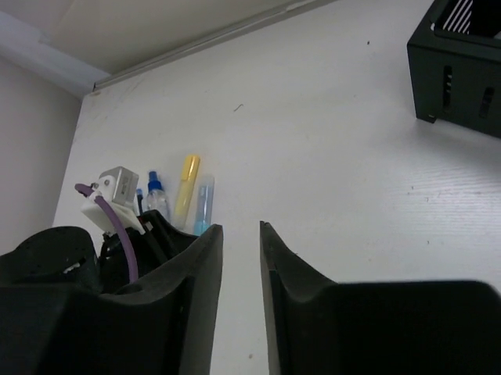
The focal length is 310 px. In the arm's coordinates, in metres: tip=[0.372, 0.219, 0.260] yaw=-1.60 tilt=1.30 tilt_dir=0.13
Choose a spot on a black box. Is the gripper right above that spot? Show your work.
Black box: pixel (455, 46)
Going straight down, the gripper lands at: (358, 274)
Offset right in the image ≈ 0.121 m
Offset up in the image ≈ 0.139 m
Image right, in the arm's axes = (cos(yaw), sin(yaw)) = (cos(-1.60), sin(-1.60)) = (-0.029, -1.000)
Image up, in the arm's axes = (-sin(yaw), cos(yaw)) = (1.000, -0.029)
Move = offset right × image right + offset up × image up = 0.121 × (-0.029, -1.000) + 0.139 × (1.000, -0.029) = (0.135, -0.125) m
New position = tip + move = (0.372, 0.219) + (0.135, -0.125) = (0.507, 0.094) m
Distance to move = √(0.135² + (-0.125)²) = 0.184 m
Lined up (within 0.02 m)? 0.184 ≥ 0.02, so no
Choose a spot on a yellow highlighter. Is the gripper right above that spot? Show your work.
Yellow highlighter: pixel (192, 162)
Going straight down, the gripper lands at: (358, 274)
Offset right in the image ≈ -0.226 m
Offset up in the image ≈ 0.187 m
Image right, in the arm's axes = (cos(yaw), sin(yaw)) = (cos(-1.60), sin(-1.60)) = (-0.029, -1.000)
Image up, in the arm's axes = (-sin(yaw), cos(yaw)) = (1.000, -0.029)
Move = offset right × image right + offset up × image up = -0.226 × (-0.029, -1.000) + 0.187 × (1.000, -0.029) = (0.194, 0.221) m
New position = tip + move = (0.372, 0.219) + (0.194, 0.221) = (0.566, 0.440) m
Distance to move = √(0.194² + 0.221²) = 0.294 m
Lined up (within 0.02 m)? 0.294 ≥ 0.02, so no
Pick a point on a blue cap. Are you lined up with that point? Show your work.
Blue cap: pixel (153, 185)
Going straight down, the gripper lands at: (358, 274)
Offset right in the image ≈ -0.299 m
Offset up in the image ≈ 0.161 m
Image right, in the arm's axes = (cos(yaw), sin(yaw)) = (cos(-1.60), sin(-1.60)) = (-0.029, -1.000)
Image up, in the arm's axes = (-sin(yaw), cos(yaw)) = (1.000, -0.029)
Move = offset right × image right + offset up × image up = -0.299 × (-0.029, -1.000) + 0.161 × (1.000, -0.029) = (0.170, 0.294) m
New position = tip + move = (0.372, 0.219) + (0.170, 0.294) = (0.542, 0.513) m
Distance to move = √(0.170² + 0.294²) = 0.340 m
Lined up (within 0.02 m)? 0.340 ≥ 0.02, so no
